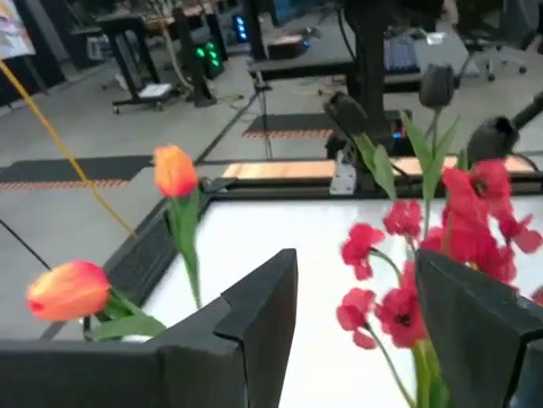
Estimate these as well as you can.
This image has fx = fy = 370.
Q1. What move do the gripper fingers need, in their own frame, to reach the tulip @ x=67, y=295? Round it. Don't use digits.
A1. seventeen centimetres to the left, seven centimetres down, nine centimetres forward

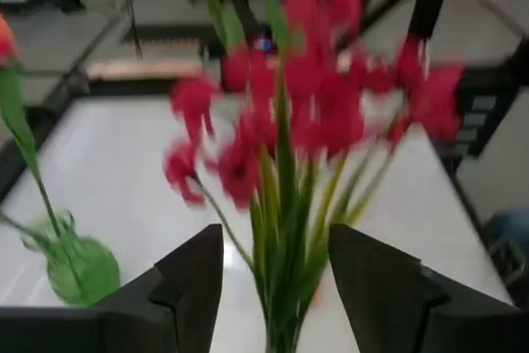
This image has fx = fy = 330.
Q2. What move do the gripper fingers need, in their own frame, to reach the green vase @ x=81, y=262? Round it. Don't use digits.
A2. nineteen centimetres to the left, fifteen centimetres down, twenty-one centimetres forward

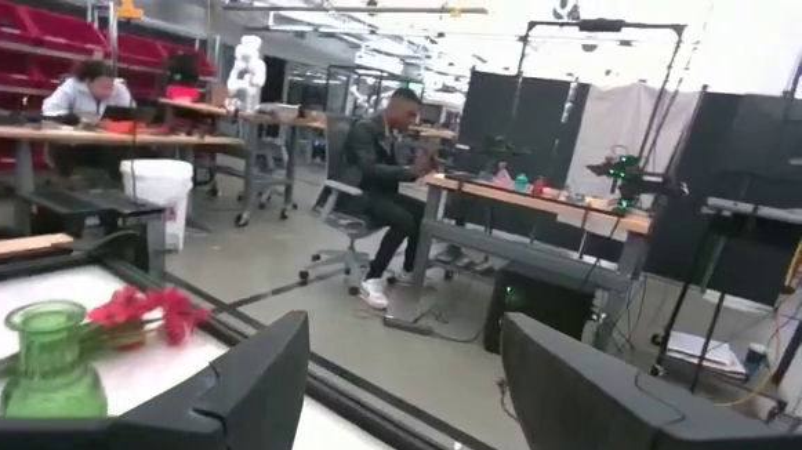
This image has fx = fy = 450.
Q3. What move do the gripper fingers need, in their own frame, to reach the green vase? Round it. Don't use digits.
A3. twenty-four centimetres to the left, fifteen centimetres down, eighteen centimetres forward

